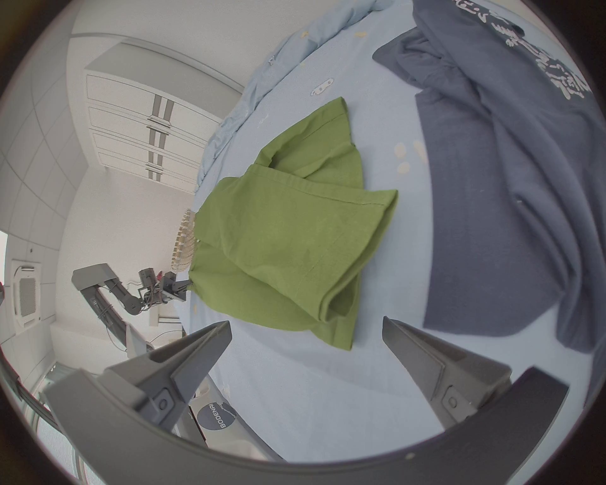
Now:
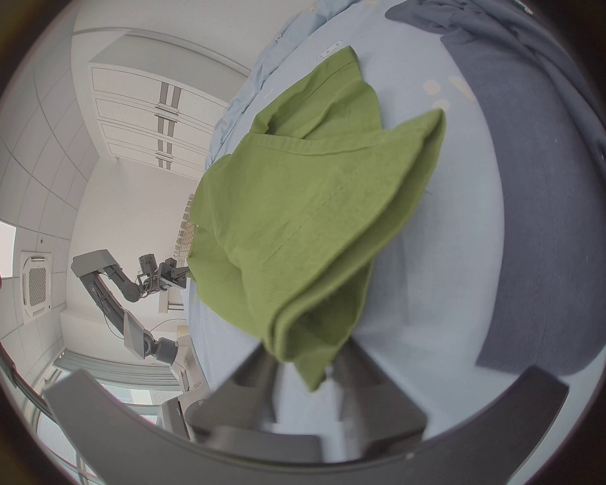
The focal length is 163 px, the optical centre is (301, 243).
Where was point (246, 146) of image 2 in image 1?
[254, 177]
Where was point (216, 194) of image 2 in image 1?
[228, 217]
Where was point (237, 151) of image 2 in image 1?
[245, 179]
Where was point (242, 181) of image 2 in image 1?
[253, 208]
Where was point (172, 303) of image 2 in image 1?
[163, 316]
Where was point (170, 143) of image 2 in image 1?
[161, 155]
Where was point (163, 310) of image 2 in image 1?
[154, 324]
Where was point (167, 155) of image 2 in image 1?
[158, 167]
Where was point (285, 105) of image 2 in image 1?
[286, 144]
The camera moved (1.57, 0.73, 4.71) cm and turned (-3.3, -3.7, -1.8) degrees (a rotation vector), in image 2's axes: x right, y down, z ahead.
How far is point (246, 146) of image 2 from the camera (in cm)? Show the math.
Same point in image 1: (254, 177)
Lens distortion: too large to triangulate
Estimated depth ≈ 17.4 cm
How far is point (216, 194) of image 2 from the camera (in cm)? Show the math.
Same point in image 1: (228, 217)
Lens distortion: too large to triangulate
Estimated depth ≈ 19.3 cm
